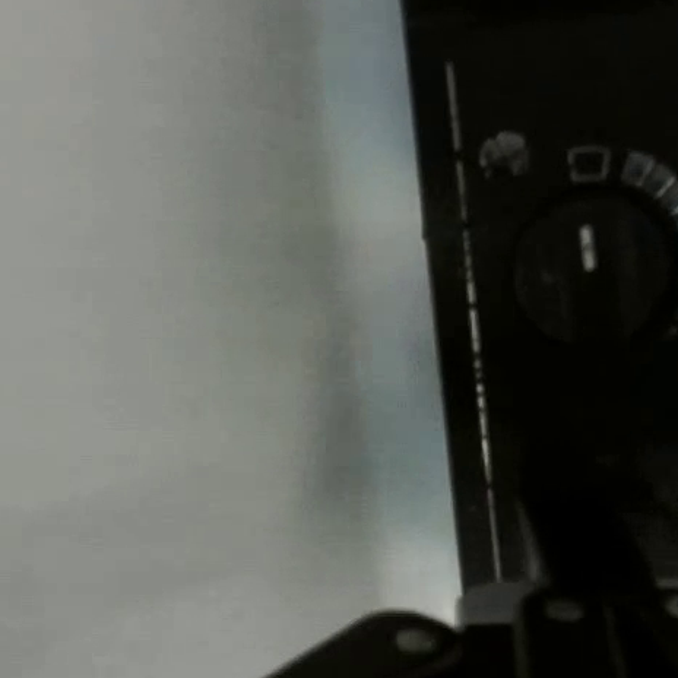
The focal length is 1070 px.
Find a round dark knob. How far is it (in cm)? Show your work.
Pixel: (596, 256)
Endpoints: (516, 268), (675, 268)
Span in the image = 675 - 516 = 159 px
Real span ≈ 2.5 cm
Distance = focal length · real span / span in the image = 1070 · 2.5 / 159 = 16.8 cm
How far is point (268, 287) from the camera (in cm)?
16.0
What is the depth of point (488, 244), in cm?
17.3
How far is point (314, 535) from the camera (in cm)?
17.1
